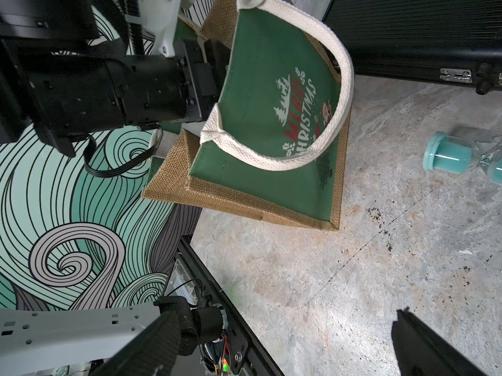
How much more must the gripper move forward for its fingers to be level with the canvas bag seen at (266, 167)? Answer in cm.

Around 13.0cm to go.

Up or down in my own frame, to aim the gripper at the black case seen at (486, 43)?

Go up.

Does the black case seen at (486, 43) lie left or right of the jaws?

It's right for the black case seen at (486, 43).

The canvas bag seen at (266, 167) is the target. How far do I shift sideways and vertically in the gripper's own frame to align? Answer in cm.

The gripper should go 1.3cm to the left and 2.0cm up.

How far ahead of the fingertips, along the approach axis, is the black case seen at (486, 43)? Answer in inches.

Around 7.9in to go.

